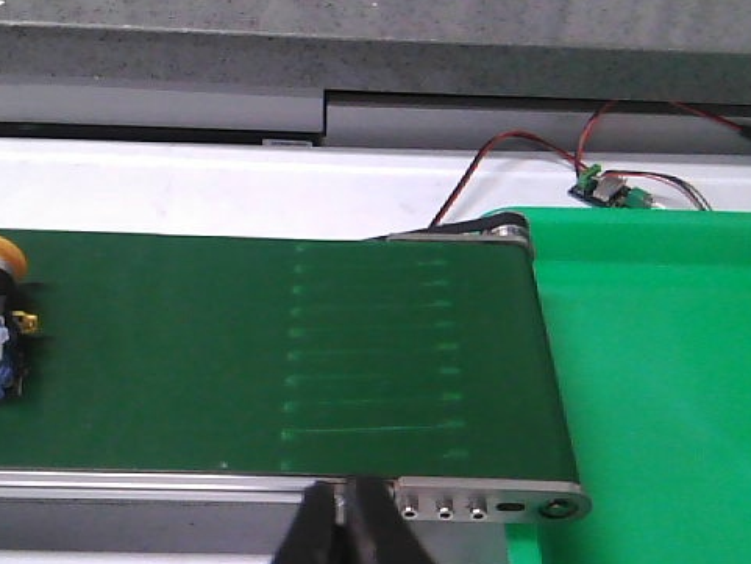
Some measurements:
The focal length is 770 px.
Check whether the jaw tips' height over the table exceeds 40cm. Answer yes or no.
no

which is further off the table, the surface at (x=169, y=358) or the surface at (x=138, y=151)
the surface at (x=169, y=358)

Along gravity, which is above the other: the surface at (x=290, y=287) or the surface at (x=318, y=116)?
the surface at (x=290, y=287)

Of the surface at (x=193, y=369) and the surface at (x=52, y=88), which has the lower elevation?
the surface at (x=52, y=88)

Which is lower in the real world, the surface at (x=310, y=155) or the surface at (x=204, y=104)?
the surface at (x=310, y=155)

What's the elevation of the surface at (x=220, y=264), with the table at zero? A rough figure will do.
7cm

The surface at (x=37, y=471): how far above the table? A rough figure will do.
6cm

